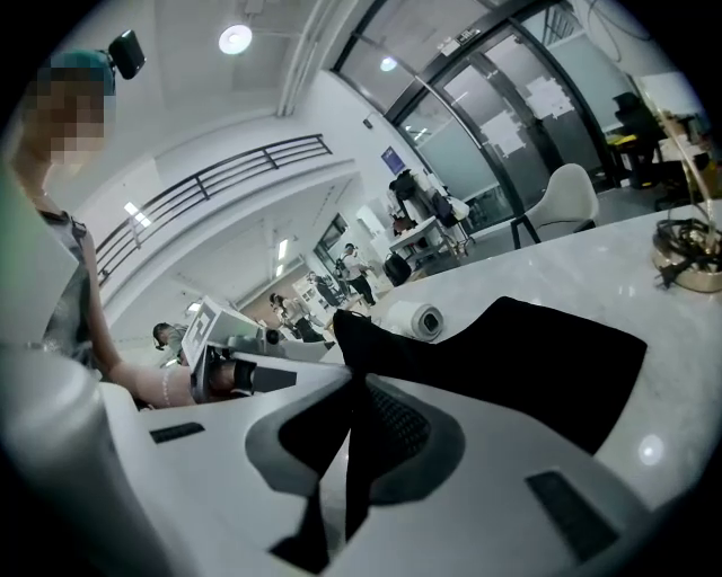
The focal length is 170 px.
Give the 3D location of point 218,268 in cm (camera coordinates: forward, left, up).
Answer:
(299.8, 301.9, 53.1)

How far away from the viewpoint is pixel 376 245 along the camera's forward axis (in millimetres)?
3487

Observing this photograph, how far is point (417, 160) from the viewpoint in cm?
232.6

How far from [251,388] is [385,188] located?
3.528 metres

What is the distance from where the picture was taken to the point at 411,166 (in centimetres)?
231.8

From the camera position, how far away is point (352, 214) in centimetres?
398.0

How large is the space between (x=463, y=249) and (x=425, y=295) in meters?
2.326

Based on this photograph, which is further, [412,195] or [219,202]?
[412,195]

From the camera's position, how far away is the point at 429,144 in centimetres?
215.2

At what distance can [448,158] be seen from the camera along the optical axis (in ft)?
6.953

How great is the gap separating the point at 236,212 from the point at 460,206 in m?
3.112

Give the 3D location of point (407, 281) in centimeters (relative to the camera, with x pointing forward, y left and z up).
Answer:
(222.8, -63.4, 16.6)

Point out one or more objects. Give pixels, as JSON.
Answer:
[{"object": "bag", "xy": [543, 362]}]

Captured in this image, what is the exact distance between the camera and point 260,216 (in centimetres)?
233.5

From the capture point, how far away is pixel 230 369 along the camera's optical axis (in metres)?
0.115

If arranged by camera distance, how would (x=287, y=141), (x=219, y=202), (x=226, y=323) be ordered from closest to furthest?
1. (x=226, y=323)
2. (x=219, y=202)
3. (x=287, y=141)

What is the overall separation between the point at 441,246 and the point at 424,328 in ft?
6.719

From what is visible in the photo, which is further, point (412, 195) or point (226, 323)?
point (412, 195)
